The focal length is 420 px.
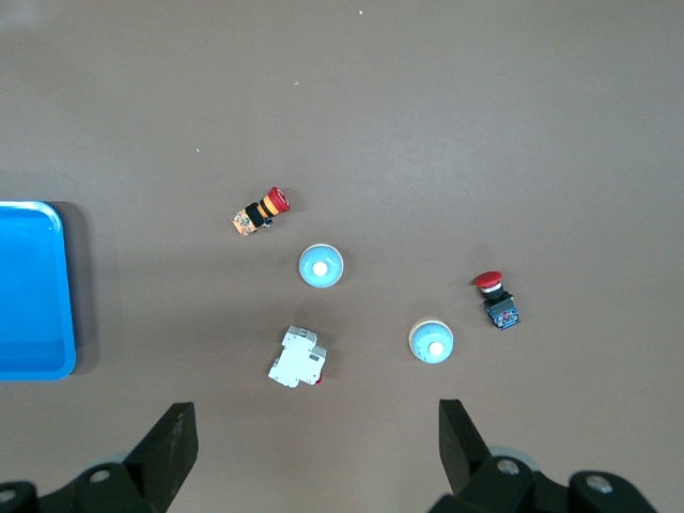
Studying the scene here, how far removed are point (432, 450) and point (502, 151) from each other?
0.461m

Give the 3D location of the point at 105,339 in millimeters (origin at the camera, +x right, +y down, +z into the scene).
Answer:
(-366, 124, 628)

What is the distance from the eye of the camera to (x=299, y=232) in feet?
1.963

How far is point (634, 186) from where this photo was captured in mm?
576

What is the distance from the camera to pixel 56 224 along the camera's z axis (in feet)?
1.868

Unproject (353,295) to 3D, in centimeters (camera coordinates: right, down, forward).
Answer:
(1.3, 5.5, 60.9)

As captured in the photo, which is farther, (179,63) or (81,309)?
(81,309)

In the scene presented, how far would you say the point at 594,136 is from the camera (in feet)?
1.862

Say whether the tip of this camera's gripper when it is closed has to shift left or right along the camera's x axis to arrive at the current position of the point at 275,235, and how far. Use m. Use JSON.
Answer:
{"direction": "left", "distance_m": 0.089}

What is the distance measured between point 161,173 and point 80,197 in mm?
127

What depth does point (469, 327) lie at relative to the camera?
0.612 metres

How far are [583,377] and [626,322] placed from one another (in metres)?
0.104

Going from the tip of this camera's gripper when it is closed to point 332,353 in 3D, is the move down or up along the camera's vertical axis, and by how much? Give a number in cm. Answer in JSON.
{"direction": "down", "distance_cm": 8.3}

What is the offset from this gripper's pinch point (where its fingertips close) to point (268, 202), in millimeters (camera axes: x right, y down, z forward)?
(-92, -135, 397)

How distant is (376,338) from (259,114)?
36.3 centimetres

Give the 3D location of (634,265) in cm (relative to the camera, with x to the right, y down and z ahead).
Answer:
(41.9, 1.1, 59.1)

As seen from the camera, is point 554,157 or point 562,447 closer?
point 554,157

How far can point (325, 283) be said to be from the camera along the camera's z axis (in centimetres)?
57.3

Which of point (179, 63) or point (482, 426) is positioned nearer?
point (179, 63)

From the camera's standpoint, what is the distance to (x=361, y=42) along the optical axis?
55.9 cm

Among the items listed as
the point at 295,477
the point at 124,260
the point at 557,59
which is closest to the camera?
the point at 557,59

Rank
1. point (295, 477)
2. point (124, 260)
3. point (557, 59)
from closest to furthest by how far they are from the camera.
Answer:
1. point (557, 59)
2. point (124, 260)
3. point (295, 477)

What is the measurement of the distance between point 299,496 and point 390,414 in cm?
20.3

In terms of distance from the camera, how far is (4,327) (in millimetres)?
627

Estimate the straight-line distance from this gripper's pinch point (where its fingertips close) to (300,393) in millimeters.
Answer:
495

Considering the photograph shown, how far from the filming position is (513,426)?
63.2 cm

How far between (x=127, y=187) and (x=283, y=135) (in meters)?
0.240
